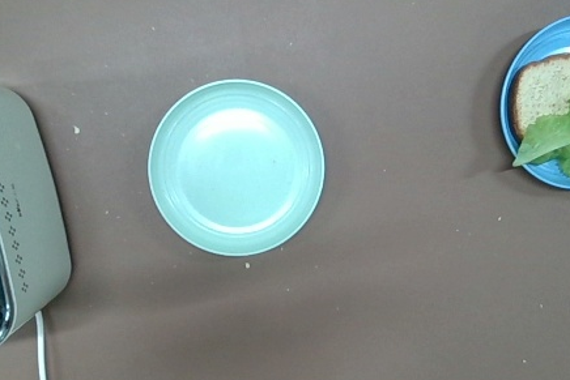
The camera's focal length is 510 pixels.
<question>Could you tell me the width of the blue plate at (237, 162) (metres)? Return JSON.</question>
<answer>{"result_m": 0.197}</answer>
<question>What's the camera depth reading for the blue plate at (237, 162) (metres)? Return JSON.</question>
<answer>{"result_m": 0.588}</answer>
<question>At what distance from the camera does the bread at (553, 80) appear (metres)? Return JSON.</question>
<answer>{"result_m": 0.578}</answer>
